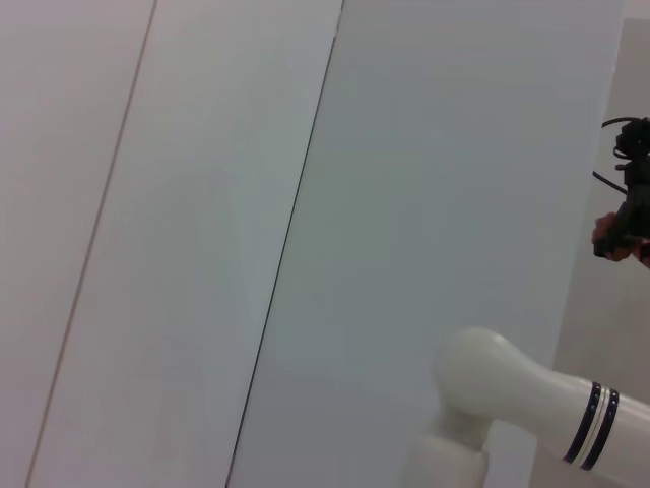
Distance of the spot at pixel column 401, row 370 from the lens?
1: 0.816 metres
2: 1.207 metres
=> 1
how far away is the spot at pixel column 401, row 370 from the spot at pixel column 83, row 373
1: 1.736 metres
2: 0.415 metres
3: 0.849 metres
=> 2
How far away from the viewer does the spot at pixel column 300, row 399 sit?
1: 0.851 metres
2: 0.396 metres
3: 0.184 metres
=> 1
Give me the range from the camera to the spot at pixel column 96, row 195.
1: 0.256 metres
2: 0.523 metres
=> 2
